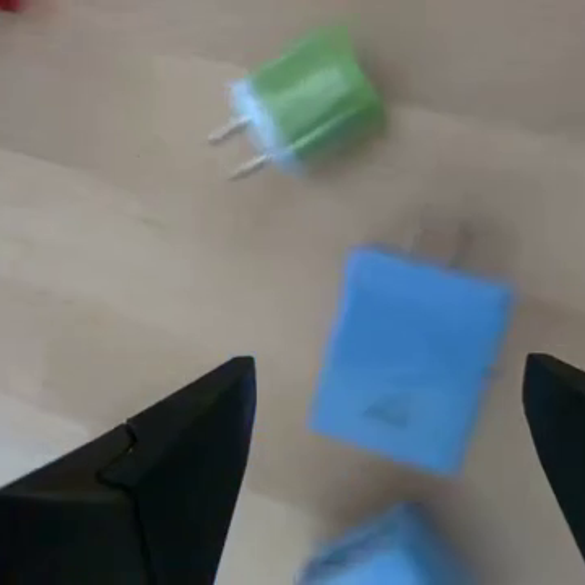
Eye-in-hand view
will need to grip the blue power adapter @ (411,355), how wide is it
0.043 m
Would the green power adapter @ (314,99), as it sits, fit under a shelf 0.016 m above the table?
no
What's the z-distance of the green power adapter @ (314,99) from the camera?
0.140 m
